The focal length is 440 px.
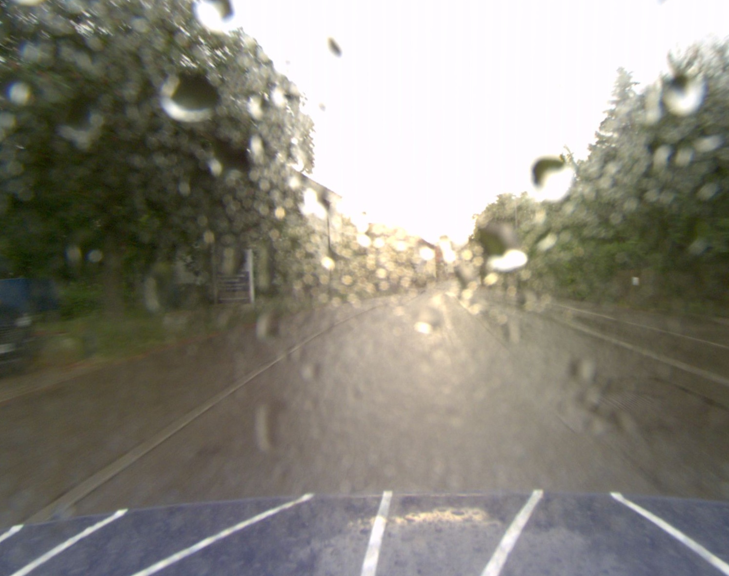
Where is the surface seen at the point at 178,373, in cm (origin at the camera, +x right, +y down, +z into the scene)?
(-285, 131, 714)

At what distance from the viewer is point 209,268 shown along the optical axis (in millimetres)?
15826

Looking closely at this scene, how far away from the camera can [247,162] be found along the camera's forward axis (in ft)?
33.3

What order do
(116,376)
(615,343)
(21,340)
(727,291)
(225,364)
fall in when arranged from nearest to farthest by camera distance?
(21,340) → (116,376) → (225,364) → (727,291) → (615,343)

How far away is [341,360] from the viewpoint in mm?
7954

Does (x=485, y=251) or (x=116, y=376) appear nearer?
(x=116, y=376)

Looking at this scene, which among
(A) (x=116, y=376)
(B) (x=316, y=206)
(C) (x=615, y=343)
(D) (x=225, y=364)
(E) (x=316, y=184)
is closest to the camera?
(A) (x=116, y=376)

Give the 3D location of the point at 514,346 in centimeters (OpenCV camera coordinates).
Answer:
(311, 119, 907)

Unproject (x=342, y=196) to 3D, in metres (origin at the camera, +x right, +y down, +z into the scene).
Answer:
(-1.74, -7.79, 37.59)

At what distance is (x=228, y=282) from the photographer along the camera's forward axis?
551 inches

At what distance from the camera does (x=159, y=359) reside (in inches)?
327

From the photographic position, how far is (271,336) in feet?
35.4

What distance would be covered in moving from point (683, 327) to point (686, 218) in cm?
372

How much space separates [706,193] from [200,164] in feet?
32.7

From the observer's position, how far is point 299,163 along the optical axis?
491 inches

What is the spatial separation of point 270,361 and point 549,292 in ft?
70.1

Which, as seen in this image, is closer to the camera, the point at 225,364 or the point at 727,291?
the point at 225,364

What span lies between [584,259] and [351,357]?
13973 mm

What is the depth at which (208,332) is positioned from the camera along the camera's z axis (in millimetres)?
10018

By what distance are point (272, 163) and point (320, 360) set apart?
5.45 metres

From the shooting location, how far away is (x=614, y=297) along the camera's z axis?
615 inches

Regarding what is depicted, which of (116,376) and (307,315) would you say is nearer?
(116,376)

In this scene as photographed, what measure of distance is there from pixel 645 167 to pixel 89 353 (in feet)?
38.0
